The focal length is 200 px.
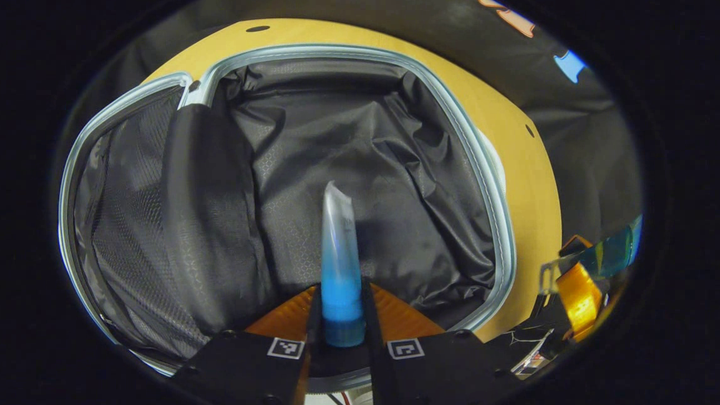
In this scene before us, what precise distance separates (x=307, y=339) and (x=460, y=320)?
0.138 meters

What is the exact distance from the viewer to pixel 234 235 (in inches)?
4.00

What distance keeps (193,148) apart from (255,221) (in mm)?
80

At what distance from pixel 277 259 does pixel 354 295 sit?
0.071 meters

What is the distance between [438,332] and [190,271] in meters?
0.123

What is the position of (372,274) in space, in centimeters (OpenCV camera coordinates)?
(1.1, 7.0, 16.2)

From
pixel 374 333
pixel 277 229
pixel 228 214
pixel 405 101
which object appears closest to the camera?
pixel 374 333

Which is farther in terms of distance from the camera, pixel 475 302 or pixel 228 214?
pixel 475 302

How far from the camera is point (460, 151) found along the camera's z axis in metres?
0.171

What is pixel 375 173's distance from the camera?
186 mm

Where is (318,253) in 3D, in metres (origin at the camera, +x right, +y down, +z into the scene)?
(-0.032, 0.045, 0.150)

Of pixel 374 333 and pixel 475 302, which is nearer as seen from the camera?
pixel 374 333

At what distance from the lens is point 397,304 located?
10.4cm

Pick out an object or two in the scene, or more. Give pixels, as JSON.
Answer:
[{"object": "tube", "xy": [339, 261]}]

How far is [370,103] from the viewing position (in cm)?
20.0

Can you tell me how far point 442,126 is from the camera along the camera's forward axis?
183 mm

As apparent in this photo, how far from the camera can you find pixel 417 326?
3.03 inches

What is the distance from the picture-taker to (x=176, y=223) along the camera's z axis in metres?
0.066
